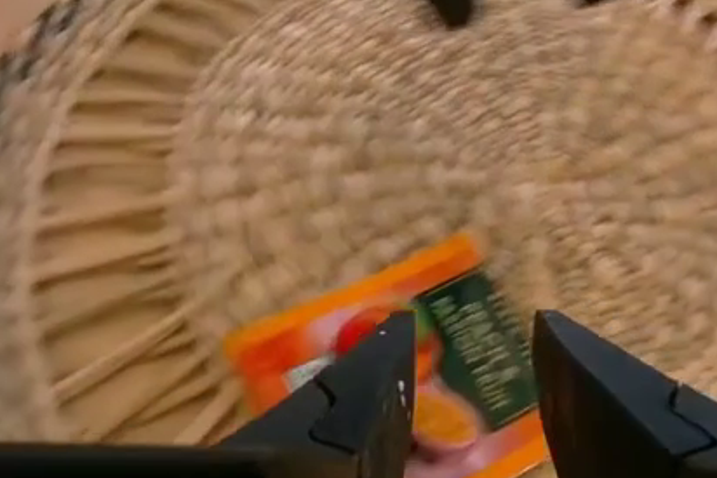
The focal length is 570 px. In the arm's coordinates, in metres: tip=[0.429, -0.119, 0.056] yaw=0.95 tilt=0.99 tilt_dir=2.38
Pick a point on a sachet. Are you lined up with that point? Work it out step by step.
Sachet: at (448, 419)
Where the gripper would land, going straight down: (411, 412)
Error right in the picture ≈ 0.010 m
Error up in the picture ≈ -0.002 m
Picture right, in the arm's axes = (cos(yaw), sin(yaw)) = (cos(0.95), sin(0.95)) = (0.582, 0.813)
Picture up, in the arm's axes = (-sin(yaw), cos(yaw)) = (-0.813, 0.582)
Move = error right * picture right + error up * picture up = 0.010 * (0.582, 0.813) + (-0.002) * (-0.813, 0.582) = (0.007, 0.007) m
New position = tip + move = (0.429, -0.119) + (0.007, 0.007) = (0.436, -0.112) m
Distance to move = sqrt(0.007^2 + 0.007^2) = 0.010 m
Lined up (within 0.02 m)? 0.010 < 0.02, so yes
